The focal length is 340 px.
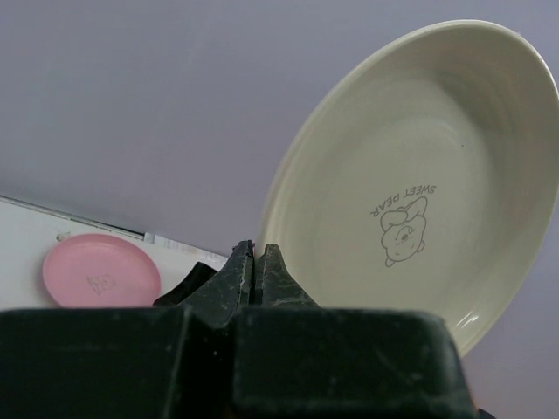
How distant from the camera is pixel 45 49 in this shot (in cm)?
52.9

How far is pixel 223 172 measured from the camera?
73.9cm

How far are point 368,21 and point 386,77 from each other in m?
0.556

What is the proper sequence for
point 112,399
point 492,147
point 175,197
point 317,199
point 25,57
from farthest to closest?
point 175,197, point 25,57, point 492,147, point 317,199, point 112,399

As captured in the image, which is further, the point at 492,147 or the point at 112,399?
the point at 492,147

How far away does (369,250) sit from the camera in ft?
0.602

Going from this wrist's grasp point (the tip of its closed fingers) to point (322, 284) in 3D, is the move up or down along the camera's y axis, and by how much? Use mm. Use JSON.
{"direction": "down", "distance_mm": 20}

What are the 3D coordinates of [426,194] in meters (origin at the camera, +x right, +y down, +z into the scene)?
(0.084, -0.010, 0.188)

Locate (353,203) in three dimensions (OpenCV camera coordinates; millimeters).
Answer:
(39, -4, 168)

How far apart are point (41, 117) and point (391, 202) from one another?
638mm

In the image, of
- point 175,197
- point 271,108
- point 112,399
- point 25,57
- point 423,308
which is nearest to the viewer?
point 112,399

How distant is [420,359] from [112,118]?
68.5 centimetres

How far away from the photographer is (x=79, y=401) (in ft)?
0.096

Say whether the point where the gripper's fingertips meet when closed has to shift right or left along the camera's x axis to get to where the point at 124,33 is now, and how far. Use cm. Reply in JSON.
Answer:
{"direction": "left", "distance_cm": 23.1}

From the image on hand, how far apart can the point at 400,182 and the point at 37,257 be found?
0.625 metres

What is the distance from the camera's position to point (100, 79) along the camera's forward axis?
573 mm

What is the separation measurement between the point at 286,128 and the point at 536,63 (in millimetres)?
569

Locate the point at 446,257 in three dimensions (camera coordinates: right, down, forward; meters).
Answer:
(0.108, 0.028, 0.212)

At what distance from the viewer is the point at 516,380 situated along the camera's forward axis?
2.415 feet

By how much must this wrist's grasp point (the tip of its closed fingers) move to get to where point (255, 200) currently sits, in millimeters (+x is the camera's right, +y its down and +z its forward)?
(-35, -46, 656)

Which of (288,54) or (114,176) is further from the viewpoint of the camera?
(114,176)

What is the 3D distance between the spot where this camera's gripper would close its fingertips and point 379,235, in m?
0.071

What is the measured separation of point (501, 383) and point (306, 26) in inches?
33.53

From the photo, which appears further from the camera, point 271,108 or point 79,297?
point 271,108

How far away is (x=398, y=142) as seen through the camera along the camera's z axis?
0.168 metres

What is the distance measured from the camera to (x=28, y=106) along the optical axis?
57.2 centimetres

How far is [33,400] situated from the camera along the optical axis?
2.9cm
